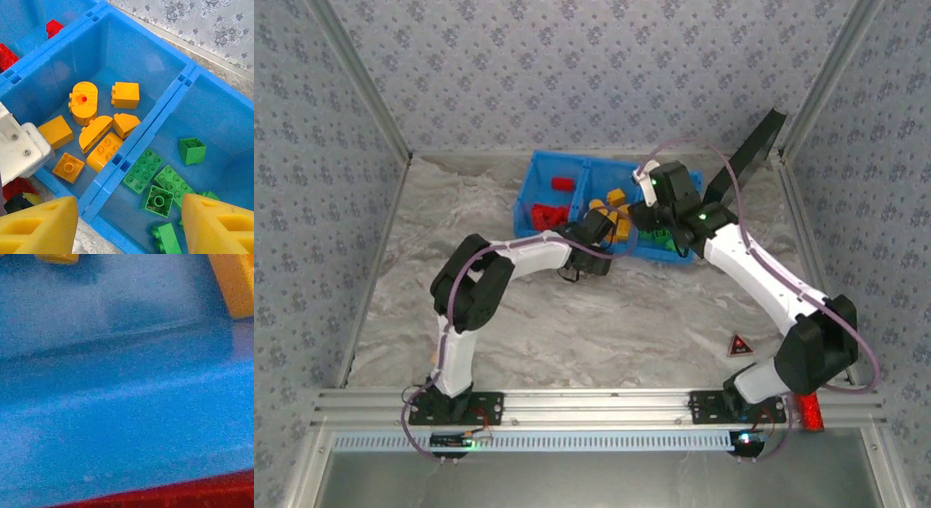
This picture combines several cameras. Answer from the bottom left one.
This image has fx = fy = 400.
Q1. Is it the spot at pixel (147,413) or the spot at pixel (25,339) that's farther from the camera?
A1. The spot at pixel (25,339).

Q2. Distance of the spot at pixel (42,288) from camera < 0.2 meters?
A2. Yes.

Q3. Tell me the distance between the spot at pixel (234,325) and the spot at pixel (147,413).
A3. 0.043 meters.

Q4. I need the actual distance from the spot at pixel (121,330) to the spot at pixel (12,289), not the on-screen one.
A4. 0.027 meters.

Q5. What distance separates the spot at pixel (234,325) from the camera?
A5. 0.077 meters.

